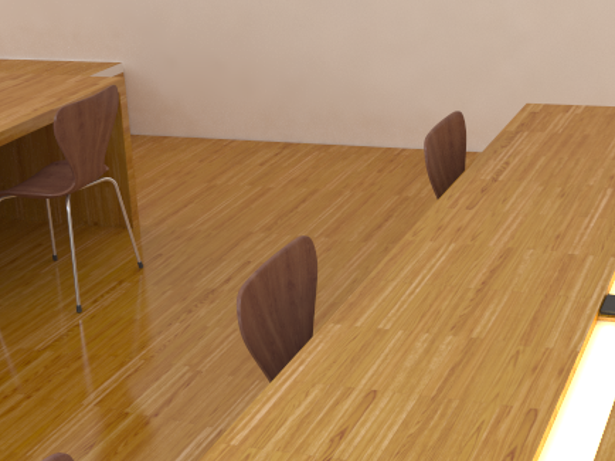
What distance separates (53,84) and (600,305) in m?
2.88

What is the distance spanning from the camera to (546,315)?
2.52 metres

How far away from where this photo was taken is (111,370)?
12.6 ft

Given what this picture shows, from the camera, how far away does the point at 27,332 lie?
4.16 metres

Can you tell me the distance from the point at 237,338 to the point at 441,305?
1495 mm

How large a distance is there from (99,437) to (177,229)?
5.44 feet

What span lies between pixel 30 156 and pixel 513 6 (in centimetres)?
217

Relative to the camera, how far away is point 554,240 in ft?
9.57

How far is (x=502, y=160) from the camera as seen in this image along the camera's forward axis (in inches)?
139

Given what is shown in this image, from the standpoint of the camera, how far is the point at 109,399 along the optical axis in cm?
367

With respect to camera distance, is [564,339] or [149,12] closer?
[564,339]

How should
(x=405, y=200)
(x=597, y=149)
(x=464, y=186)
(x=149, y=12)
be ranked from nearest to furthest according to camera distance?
(x=464, y=186), (x=597, y=149), (x=405, y=200), (x=149, y=12)

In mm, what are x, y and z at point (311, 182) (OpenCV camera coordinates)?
(17, -211, 5492)

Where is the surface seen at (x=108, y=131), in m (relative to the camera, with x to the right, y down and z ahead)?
(-0.69, -0.35, 4.39)

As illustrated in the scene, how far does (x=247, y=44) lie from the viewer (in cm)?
605

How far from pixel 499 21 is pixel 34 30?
96.3 inches

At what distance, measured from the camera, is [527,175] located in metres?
3.40

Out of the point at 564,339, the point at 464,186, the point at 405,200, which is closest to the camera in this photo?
the point at 564,339

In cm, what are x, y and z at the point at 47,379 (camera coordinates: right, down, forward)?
(-76, 44, 382)

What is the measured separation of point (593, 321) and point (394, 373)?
0.44 m

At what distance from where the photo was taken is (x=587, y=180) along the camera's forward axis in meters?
3.32

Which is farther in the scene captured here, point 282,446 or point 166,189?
point 166,189

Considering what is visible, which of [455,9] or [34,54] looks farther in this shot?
[34,54]
